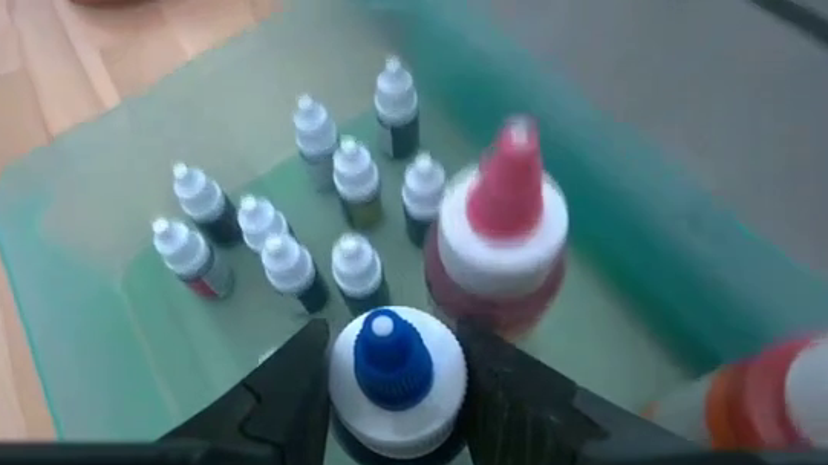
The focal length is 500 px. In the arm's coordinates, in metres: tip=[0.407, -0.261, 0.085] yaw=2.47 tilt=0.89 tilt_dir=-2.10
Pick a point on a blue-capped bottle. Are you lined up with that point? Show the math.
Blue-capped bottle: at (389, 381)
Spot straight below the gripper: (389, 359)
Error right in the image ≈ 0.002 m
Error up in the image ≈ -0.012 m
Image right, in the arm's axes = (cos(yaw), sin(yaw)) = (cos(2.47), sin(2.47)) = (-0.783, 0.622)
Image up, in the arm's axes = (-sin(yaw), cos(yaw)) = (-0.622, -0.783)
Move = error right · image right + error up · image up = 0.002 · (-0.783, 0.622) + (-0.012) · (-0.622, -0.783) = (0.006, 0.011) m
Target = tip + move = (0.407, -0.261) + (0.006, 0.011) = (0.413, -0.250) m
Length of the move = √(0.006² + 0.011²) = 0.013 m
Lined up (within 0.02 m)? 0.013 < 0.02, so yes
